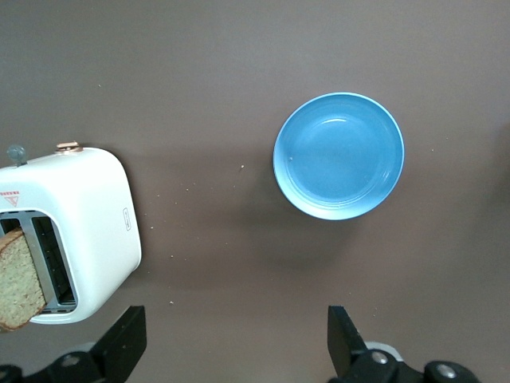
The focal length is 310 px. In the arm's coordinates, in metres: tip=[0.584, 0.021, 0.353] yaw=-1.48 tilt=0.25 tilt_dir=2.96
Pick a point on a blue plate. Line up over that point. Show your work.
Blue plate: pixel (339, 155)
Going straight down, the gripper lands at: (266, 161)
Error right in the image ≈ 0.116 m
Error up in the image ≈ 0.009 m
Image right, in the arm's axes = (cos(yaw), sin(yaw)) = (cos(-1.48), sin(-1.48)) = (0.091, -0.996)
Image up, in the arm's axes = (-sin(yaw), cos(yaw)) = (0.996, 0.091)
Move = error right × image right + error up × image up = 0.116 × (0.091, -0.996) + 0.009 × (0.996, 0.091) = (0.020, -0.115) m
New position = tip + move = (0.584, 0.021) + (0.020, -0.115) = (0.604, -0.094) m
Distance to move = √(0.020² + (-0.115)²) = 0.117 m
Lined up before the move (within 0.02 m)? 0.117 ≥ 0.02, so no
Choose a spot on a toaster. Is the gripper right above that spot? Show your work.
Toaster: pixel (68, 197)
Going straight down, the gripper lands at: (266, 161)
Error right in the image ≈ -0.238 m
Error up in the image ≈ -0.008 m
Image right, in the arm's axes = (cos(yaw), sin(yaw)) = (cos(-1.48), sin(-1.48)) = (0.091, -0.996)
Image up, in the arm's axes = (-sin(yaw), cos(yaw)) = (0.996, 0.091)
Move = error right × image right + error up × image up = -0.238 × (0.091, -0.996) + (-0.008) × (0.996, 0.091) = (-0.030, 0.236) m
New position = tip + move = (0.584, 0.021) + (-0.030, 0.236) = (0.554, 0.257) m
Distance to move = √((-0.030)² + 0.236²) = 0.238 m
Lined up (within 0.02 m)? 0.238 ≥ 0.02, so no
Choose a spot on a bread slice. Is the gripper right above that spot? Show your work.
Bread slice: pixel (21, 297)
Going straight down, the gripper lands at: (266, 161)
Error right in the image ≈ -0.298 m
Error up in the image ≈ -0.126 m
Image right, in the arm's axes = (cos(yaw), sin(yaw)) = (cos(-1.48), sin(-1.48)) = (0.091, -0.996)
Image up, in the arm's axes = (-sin(yaw), cos(yaw)) = (0.996, 0.091)
Move = error right × image right + error up × image up = -0.298 × (0.091, -0.996) + (-0.126) × (0.996, 0.091) = (-0.153, 0.285) m
New position = tip + move = (0.584, 0.021) + (-0.153, 0.285) = (0.431, 0.306) m
Distance to move = √((-0.153)² + 0.285²) = 0.323 m
Lined up (within 0.02 m)? 0.323 ≥ 0.02, so no
